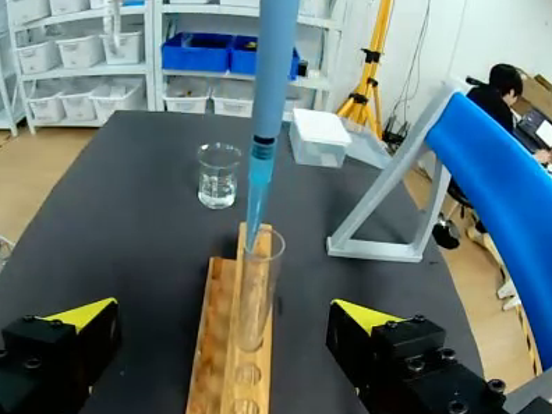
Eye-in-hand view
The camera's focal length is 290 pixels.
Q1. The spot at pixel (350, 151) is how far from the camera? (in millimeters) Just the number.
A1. 580

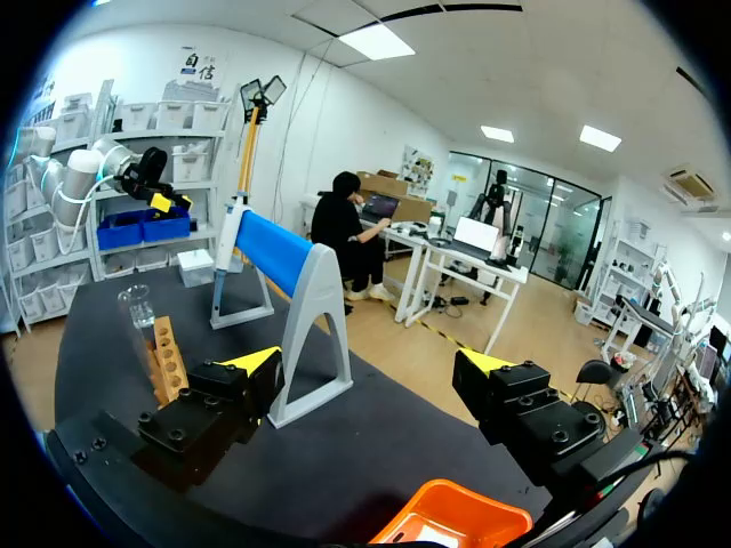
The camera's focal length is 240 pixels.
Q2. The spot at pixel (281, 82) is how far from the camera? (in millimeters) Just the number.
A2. 1358

